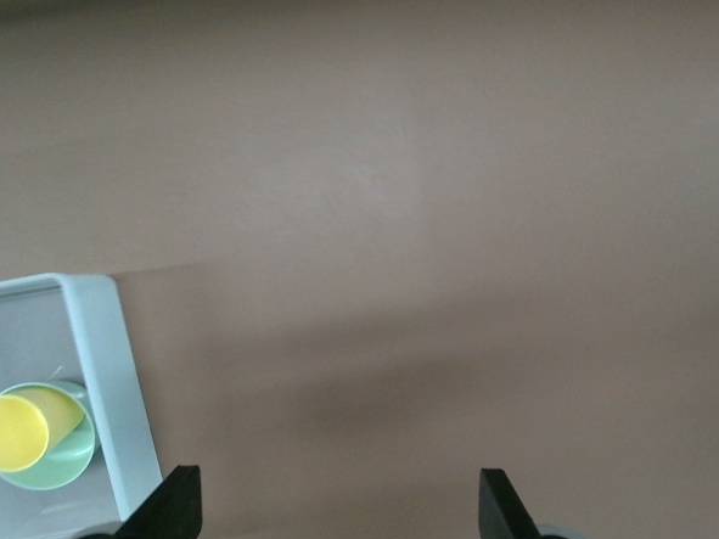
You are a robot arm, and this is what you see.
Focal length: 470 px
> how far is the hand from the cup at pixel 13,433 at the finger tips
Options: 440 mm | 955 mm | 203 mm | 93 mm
440 mm
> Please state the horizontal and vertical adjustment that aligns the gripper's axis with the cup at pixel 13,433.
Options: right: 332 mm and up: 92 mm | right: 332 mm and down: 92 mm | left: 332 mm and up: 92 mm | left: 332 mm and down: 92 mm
left: 332 mm and down: 92 mm
